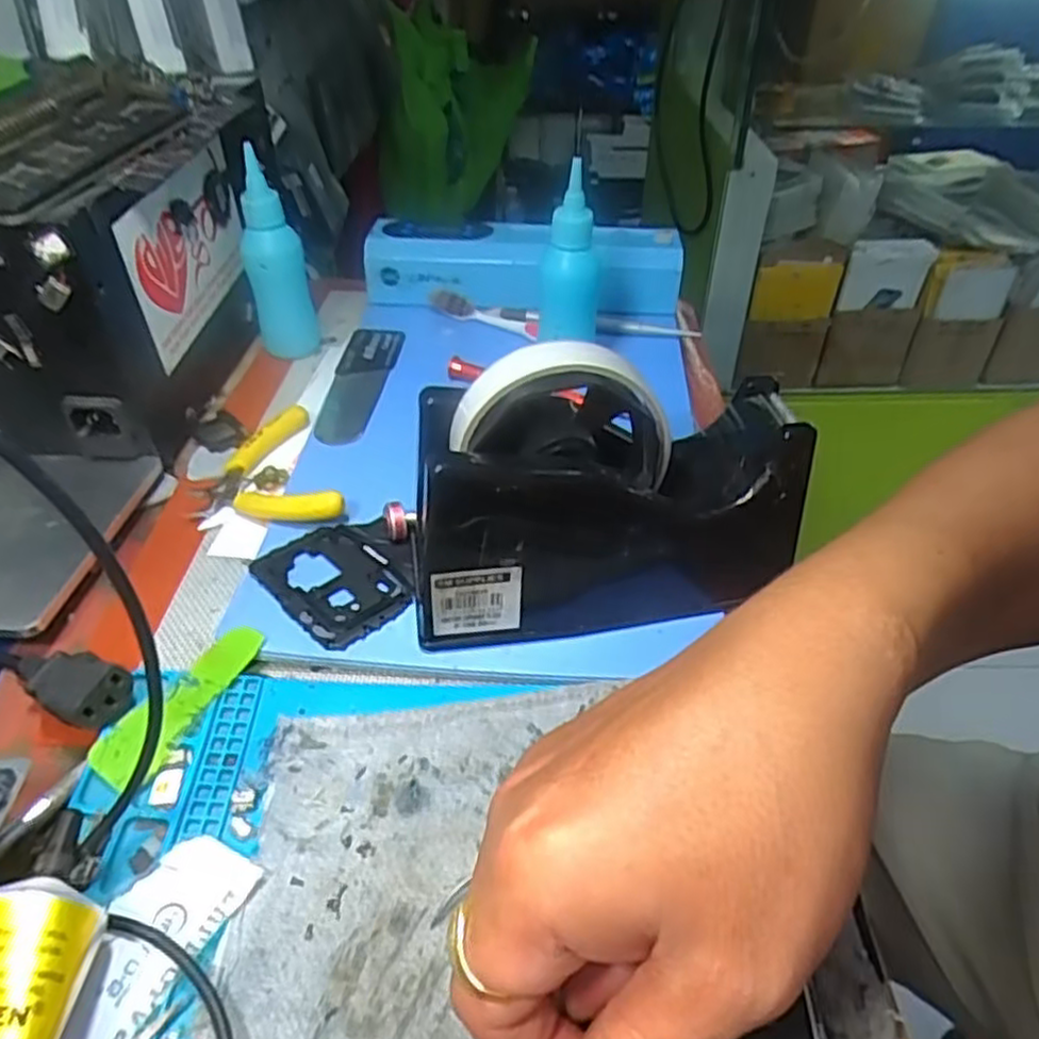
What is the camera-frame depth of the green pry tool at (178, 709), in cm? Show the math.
Edges: (99, 777), (264, 639)
Physical span across the line of sight ≈ 8.1 cm
Apparent span = √((264 - 99)² + (777 - 639)²) = 215 px
Focal length ≈ 770 px
Distance = focal length · physical span / apparent span = 770 · 8.1 / 215 = 29.0 cm
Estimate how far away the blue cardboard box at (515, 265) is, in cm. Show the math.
Edges: (364, 261), (683, 271)
Physical span across the line of sight ≈ 21.4 cm
Apparent span = √((683 - 364)² + (271 - 261)²) = 319 px
Distance = focal length · physical span / apparent span = 770 · 21.4 / 319 = 51.7 cm
